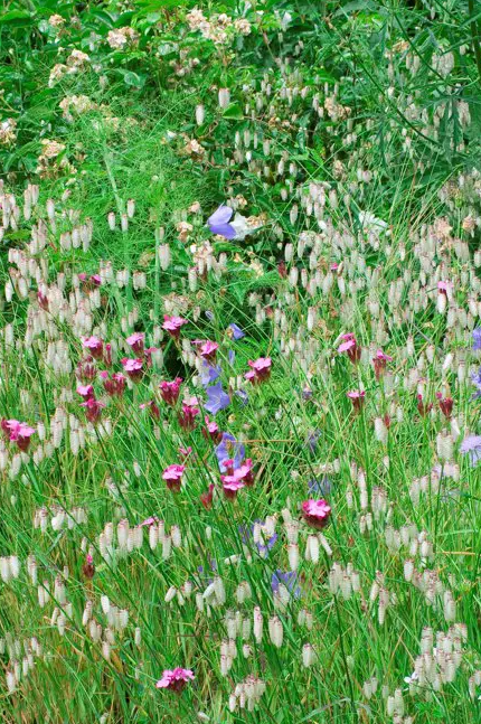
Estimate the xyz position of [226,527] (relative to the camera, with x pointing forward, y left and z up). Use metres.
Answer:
(2.54, 0.03, -0.35)

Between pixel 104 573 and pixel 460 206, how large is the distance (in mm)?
2012

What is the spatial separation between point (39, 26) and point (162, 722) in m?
3.77

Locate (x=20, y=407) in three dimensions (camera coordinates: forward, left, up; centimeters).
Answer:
(345, 63, -13)

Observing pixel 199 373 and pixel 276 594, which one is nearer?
pixel 276 594

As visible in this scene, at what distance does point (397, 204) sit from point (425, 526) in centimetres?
216

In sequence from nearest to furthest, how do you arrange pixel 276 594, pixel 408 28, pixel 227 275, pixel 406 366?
pixel 276 594 → pixel 406 366 → pixel 227 275 → pixel 408 28

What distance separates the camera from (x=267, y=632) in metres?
2.34

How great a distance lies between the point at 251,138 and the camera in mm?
4539

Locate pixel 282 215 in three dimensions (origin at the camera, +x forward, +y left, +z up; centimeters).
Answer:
(474, -16, 57)

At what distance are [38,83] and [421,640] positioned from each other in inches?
152

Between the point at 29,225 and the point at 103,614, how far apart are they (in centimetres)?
190

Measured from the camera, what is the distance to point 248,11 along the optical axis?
219 inches

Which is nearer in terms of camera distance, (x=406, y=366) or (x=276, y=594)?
(x=276, y=594)

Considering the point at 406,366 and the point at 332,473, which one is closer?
the point at 332,473

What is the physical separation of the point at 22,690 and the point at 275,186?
2.40 metres

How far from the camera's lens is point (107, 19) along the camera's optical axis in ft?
18.6

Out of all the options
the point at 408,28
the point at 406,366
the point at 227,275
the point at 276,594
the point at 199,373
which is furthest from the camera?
the point at 408,28

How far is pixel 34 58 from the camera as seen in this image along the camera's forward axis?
541 cm

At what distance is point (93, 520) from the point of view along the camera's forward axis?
3.18 metres

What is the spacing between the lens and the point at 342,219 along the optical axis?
171 inches

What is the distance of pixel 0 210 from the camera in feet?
12.2

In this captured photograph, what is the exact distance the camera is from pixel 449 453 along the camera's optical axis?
2440 mm
